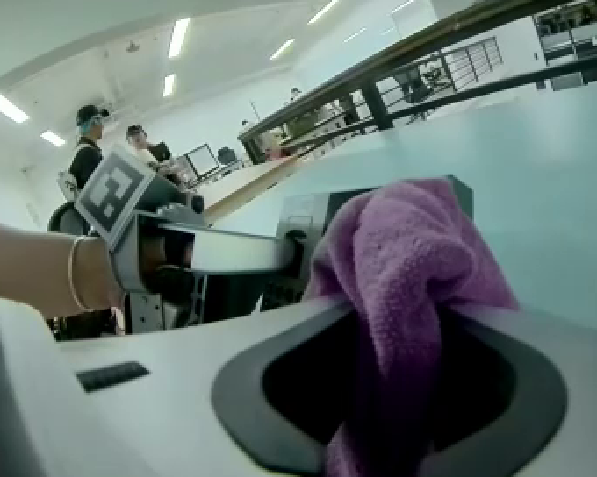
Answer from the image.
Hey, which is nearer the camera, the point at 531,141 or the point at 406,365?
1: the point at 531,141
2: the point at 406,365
2: the point at 406,365
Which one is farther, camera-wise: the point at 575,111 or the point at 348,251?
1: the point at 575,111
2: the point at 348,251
1: the point at 575,111
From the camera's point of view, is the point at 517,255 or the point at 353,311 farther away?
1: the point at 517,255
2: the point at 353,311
1: the point at 517,255
